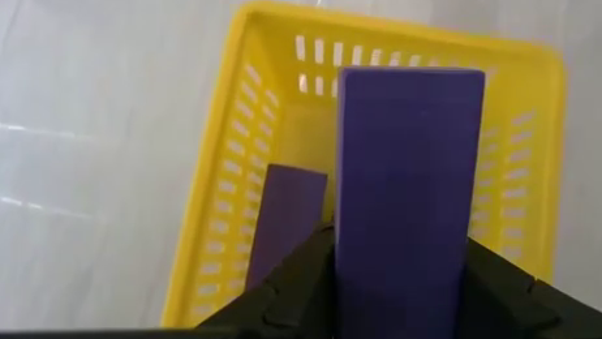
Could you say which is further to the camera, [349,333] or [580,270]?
[580,270]

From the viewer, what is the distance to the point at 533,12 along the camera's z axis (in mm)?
192

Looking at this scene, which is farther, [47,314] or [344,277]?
[47,314]

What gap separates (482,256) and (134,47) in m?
0.17

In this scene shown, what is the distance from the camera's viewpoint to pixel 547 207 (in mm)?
116

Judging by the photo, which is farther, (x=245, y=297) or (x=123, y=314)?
(x=123, y=314)

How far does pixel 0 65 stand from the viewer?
194 mm

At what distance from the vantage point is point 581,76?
186 millimetres

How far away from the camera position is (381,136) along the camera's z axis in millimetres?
70

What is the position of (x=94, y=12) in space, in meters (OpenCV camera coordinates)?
(-0.089, -0.069, 0.194)

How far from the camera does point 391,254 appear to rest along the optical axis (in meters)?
0.07

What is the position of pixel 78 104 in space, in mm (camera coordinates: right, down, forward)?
(-92, -27, 186)

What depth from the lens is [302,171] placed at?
0.507 ft

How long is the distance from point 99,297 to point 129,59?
0.322ft

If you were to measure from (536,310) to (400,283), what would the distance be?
0.02 m

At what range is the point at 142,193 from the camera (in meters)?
0.18

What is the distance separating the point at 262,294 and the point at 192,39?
0.14m

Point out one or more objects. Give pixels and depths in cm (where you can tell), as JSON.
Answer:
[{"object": "purple bar", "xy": [409, 166], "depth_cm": 7.1}, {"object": "yellow mesh basket", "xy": [220, 192]}]
